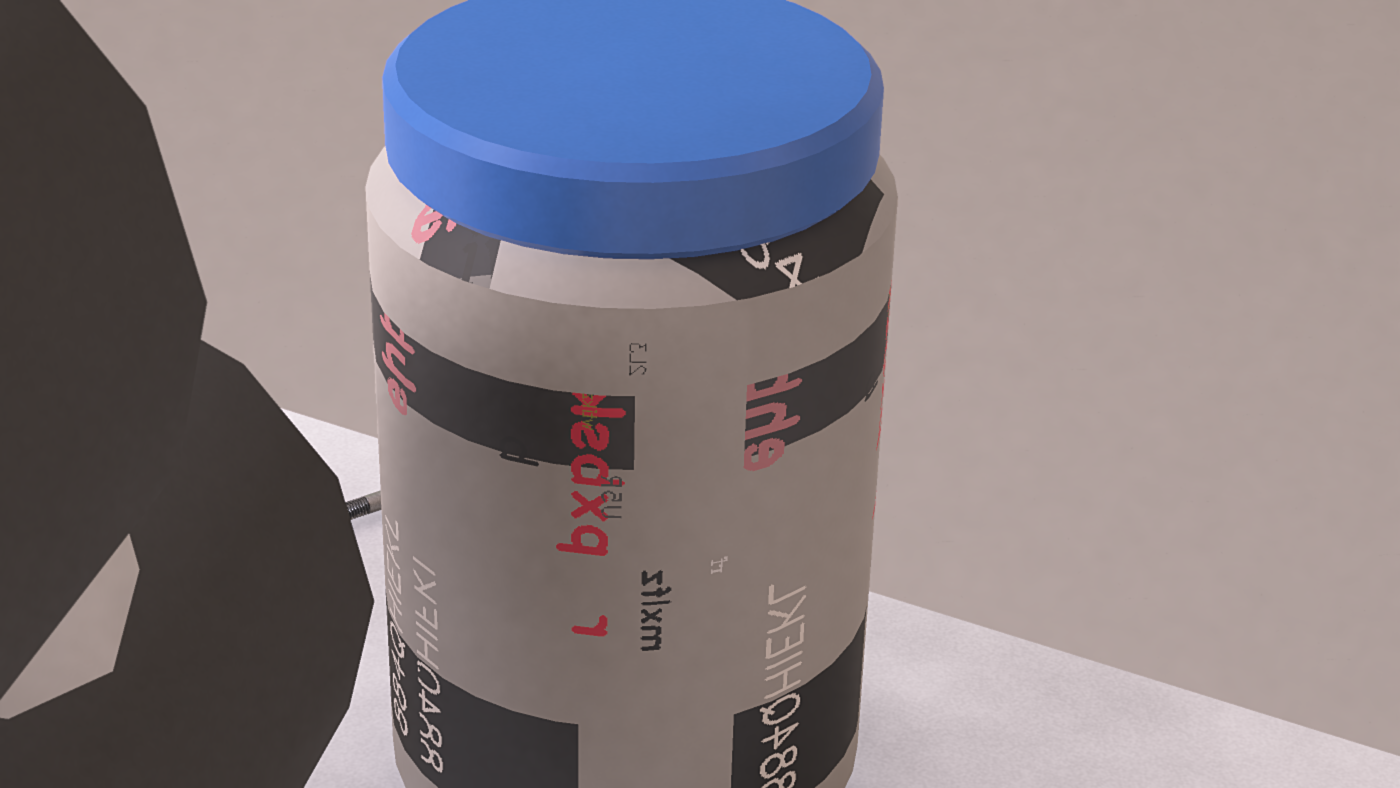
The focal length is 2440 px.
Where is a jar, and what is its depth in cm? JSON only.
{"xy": [629, 391], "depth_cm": 34.9}
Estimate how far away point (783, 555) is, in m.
0.373
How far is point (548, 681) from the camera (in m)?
0.377
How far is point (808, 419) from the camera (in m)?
0.364
